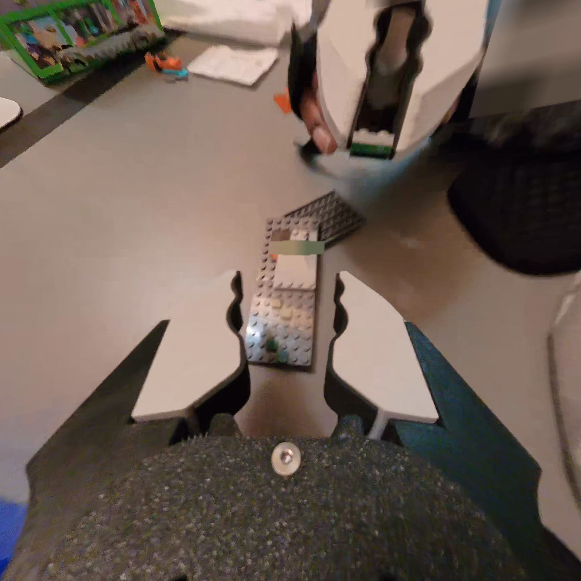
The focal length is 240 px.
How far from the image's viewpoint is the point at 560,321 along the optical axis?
0.18 m

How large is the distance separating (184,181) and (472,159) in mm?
326

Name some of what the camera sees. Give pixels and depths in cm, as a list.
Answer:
- small brick (372, 143): 9.7 cm
- bench (126, 204): 23.4 cm
- grey plate (283, 317): 19.0 cm

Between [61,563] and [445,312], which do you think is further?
[445,312]

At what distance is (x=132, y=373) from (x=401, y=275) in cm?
20.5

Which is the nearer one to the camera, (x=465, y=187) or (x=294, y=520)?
(x=294, y=520)

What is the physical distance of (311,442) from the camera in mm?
52

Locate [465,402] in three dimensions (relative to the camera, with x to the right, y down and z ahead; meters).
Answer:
(0.046, 0.030, 0.064)

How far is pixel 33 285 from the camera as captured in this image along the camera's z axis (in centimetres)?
19.3

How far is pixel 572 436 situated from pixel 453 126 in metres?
0.31

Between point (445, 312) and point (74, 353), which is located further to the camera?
point (445, 312)

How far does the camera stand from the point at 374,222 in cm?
23.7

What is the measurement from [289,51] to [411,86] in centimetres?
41.1

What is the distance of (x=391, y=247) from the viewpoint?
225 millimetres

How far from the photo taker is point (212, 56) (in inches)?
13.89

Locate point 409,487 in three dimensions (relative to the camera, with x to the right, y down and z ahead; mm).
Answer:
(22, 37, 45)

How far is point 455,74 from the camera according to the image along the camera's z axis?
96 mm

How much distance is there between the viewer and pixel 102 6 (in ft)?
1.02
